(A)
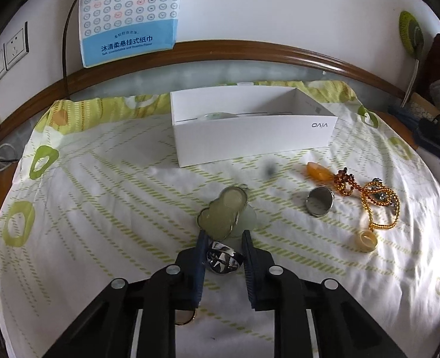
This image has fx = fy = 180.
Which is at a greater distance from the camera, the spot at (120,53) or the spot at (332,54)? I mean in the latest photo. The spot at (332,54).
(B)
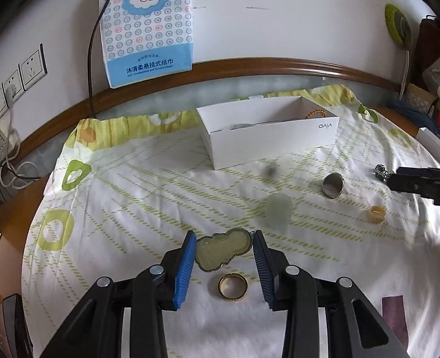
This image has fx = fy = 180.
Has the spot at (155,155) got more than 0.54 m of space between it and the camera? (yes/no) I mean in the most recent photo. No.
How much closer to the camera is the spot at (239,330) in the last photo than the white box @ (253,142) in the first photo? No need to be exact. 0.09 m.
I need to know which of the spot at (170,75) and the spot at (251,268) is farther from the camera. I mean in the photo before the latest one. The spot at (170,75).
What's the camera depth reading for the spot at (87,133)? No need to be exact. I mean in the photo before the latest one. 0.23 m.
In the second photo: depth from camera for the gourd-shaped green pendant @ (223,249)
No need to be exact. 0.12 m.
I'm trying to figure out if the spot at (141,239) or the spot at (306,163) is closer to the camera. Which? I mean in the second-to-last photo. The spot at (141,239).
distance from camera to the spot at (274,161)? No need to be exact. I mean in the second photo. 0.22 m.
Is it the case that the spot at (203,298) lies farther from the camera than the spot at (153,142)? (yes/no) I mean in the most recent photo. No.
